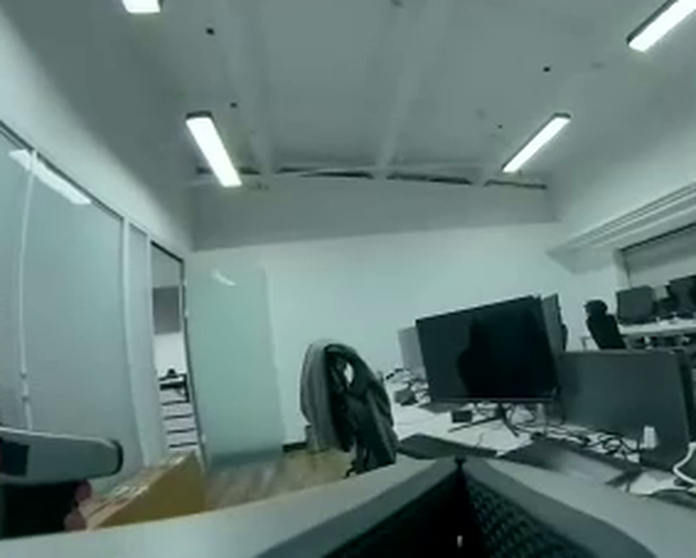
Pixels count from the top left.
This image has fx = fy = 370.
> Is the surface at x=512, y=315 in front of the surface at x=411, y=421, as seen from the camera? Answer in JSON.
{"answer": true}
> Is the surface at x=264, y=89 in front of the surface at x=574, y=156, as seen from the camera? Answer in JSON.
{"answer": true}
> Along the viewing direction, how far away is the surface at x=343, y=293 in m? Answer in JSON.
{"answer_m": 4.60}
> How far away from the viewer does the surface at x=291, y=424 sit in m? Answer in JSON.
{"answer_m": 4.23}
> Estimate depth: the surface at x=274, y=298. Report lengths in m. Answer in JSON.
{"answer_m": 4.55}
